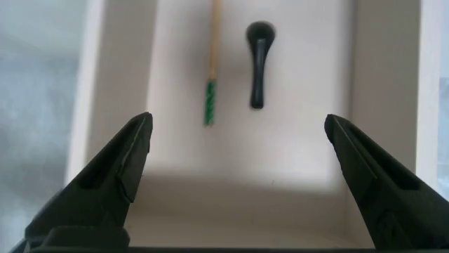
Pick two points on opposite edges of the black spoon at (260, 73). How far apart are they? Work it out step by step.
Real span ≈ 13.7 cm
Edges: (260, 22), (260, 108)
Span in the image = 108 − 22 = 86 px
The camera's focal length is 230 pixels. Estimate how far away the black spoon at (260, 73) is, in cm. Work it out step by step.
Depth = focal length × real span / span in the image = 230 × 13.7 / 86 = 36.6 cm
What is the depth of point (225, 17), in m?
0.374
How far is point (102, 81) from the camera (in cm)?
24.9
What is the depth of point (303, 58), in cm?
37.2
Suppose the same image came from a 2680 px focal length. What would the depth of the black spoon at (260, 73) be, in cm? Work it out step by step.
Depth = focal length × real span / span in the image = 2680 × 13.7 / 86 = 426.9 cm
